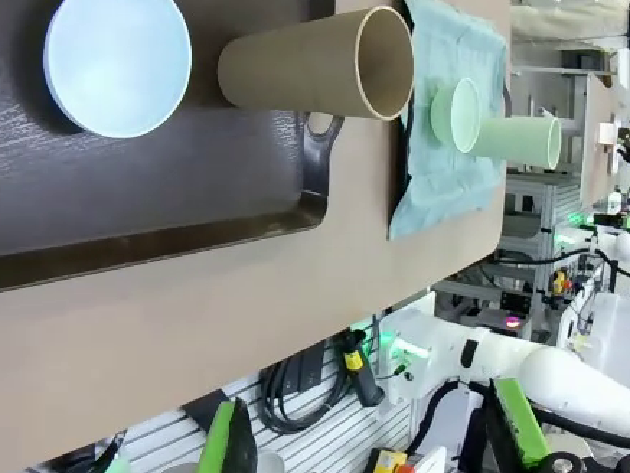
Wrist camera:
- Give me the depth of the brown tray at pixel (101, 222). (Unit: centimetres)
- 41.6 cm.
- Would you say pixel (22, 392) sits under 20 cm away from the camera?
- Nope.
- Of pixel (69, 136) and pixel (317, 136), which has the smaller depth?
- Pixel (69, 136).
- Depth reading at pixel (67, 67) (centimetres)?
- 30.9 cm.
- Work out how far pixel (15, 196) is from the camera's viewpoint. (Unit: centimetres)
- 34.6 cm.
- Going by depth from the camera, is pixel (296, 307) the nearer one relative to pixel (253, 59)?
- Nope.
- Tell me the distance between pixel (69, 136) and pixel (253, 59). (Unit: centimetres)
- 16.5 cm.
